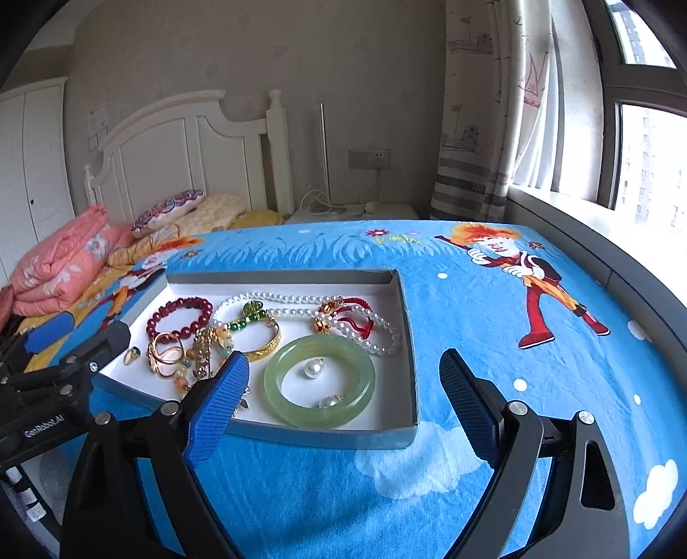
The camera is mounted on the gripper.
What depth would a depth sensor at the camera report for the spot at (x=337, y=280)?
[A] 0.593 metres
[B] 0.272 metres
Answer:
B
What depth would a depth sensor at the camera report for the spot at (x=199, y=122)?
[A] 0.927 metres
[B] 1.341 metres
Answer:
A
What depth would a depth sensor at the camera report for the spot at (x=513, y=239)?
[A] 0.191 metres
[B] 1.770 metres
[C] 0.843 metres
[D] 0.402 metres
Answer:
D
